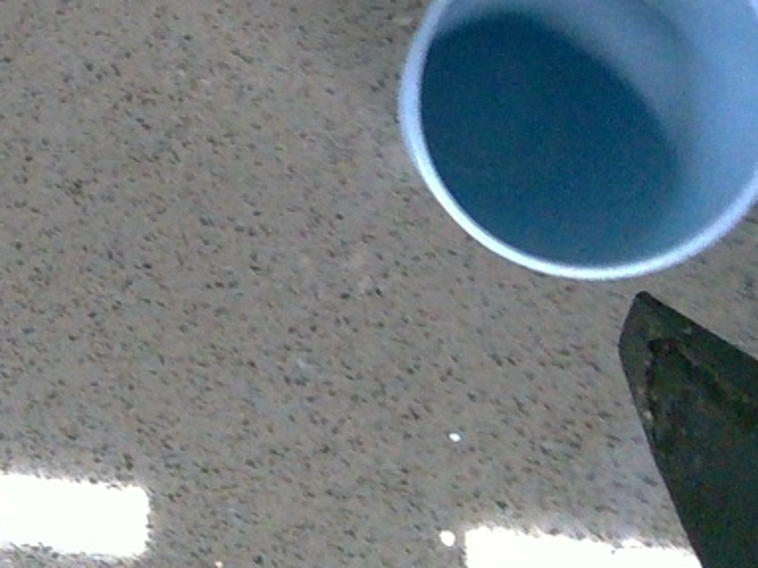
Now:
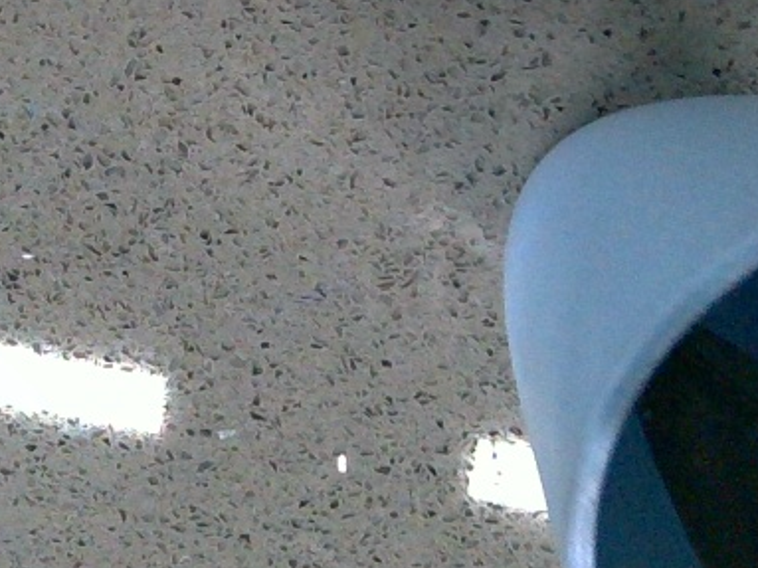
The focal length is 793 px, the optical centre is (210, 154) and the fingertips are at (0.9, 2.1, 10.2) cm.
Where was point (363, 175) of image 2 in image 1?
[313, 87]
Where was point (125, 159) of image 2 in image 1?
[156, 94]
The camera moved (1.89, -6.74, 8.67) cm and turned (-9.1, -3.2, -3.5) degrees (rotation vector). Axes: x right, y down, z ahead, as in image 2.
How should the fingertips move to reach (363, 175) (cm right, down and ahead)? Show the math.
Match in image 1: (313, 87)
Lens distortion: small
With the camera's turn undone = (313, 87) rotated by (9.1, 3.2, 3.5) degrees = (370, -36)
Shift in y = -36 - 175 = -211 px
Pixels from centre = -36 - 154 = -190 px
Depth = (focal length × move down - pixels from centre × move ahead) / shift = (793 × (-6.74) - (-190) × 8.67) / (-211) = (-5344.82 - (-1647.3)) / (-211) = -3697.52 / (-211) = 17.5 cm
Right of the camera = (x - centre x) × depth / focal length = (363 - 210) × 17.5 / 793 = 3.4 cm
Down from the camera = (y - centre y) × depth / focal length = (175 - 154) × 17.5 / 793 = 0.5 cm
From the fingertips = (right, down, depth) - fingertips = (3.4, 0.5, 17.5) - (0.9, 2.1, 10.2) = (2.5, -1.6, 7.3) cm
Is that point where the fingertips would close? no
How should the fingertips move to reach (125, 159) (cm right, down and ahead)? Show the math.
Match in image 1: (156, 94)
Lens distortion: small
With the camera's turn undone = (156, 94) rotated by (9.1, 3.2, 3.5) degrees = (207, -37)
Shift in y = -37 - 159 = -196 px
Pixels from centre = -37 - 154 = -191 px
Depth = (focal length × move down - pixels from centre × move ahead) / shift = (793 × (-6.74) - (-191) × 8.67) / (-196) = (-5344.82 - (-1655.97)) / (-196) = -3688.85 / (-196) = 18.8 cm
Right of the camera = (x - centre x) × depth / focal length = (125 - 210) × 18.8 / 793 = -2.0 cm
Down from the camera = (y - centre y) × depth / focal length = (159 - 154) × 18.8 / 793 = 0.1 cm
From the fingertips = (right, down, depth) - fingertips = (-2.0, 0.1, 18.8) - (0.9, 2.1, 10.2) = (-2.9, -2.0, 8.6) cm
Is that point where the fingertips would close? no
